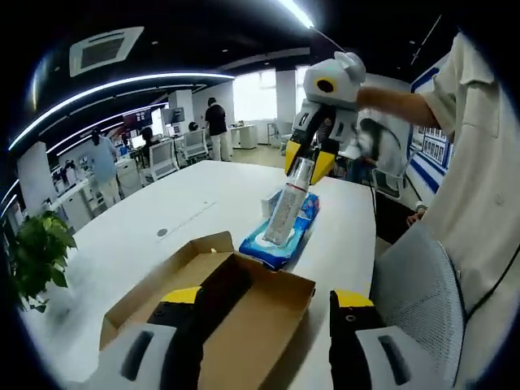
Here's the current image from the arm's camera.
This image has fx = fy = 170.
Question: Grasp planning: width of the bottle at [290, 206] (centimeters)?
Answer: 3.0 centimeters

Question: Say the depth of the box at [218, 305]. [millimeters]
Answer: 275 millimeters

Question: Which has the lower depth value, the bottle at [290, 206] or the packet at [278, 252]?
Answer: The bottle

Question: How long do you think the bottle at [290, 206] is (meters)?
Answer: 0.122 meters

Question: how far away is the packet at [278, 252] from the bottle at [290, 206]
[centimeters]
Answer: 17.4 centimeters

